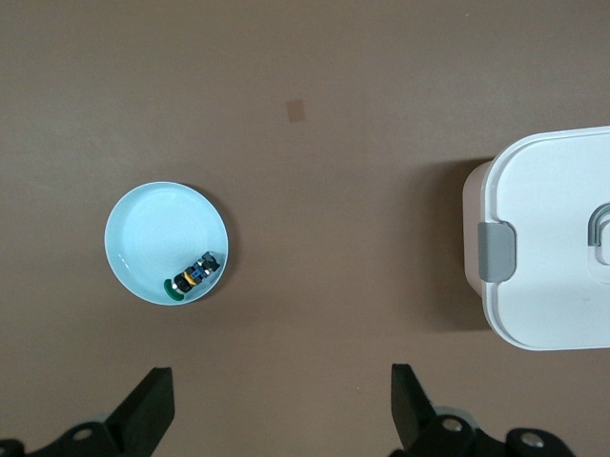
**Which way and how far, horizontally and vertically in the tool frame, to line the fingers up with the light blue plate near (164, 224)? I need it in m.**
In the tool frame, pointing the fingers straight at the light blue plate near (164, 224) calls for a shift of 0.205 m to the left and 0.040 m up.

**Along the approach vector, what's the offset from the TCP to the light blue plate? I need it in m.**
The gripper's remaining advance to be level with the light blue plate is 0.392 m.

